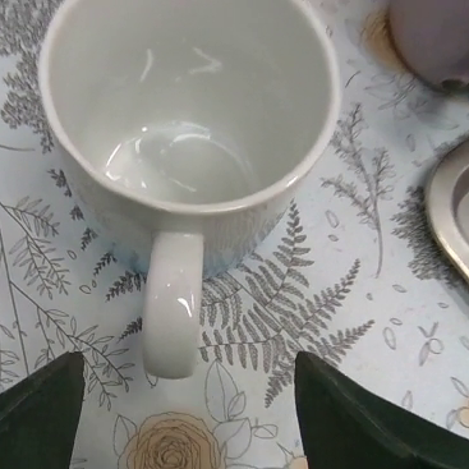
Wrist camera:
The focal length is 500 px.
fingers to the white mug forward along the gripper's pointing direction - 121 mm
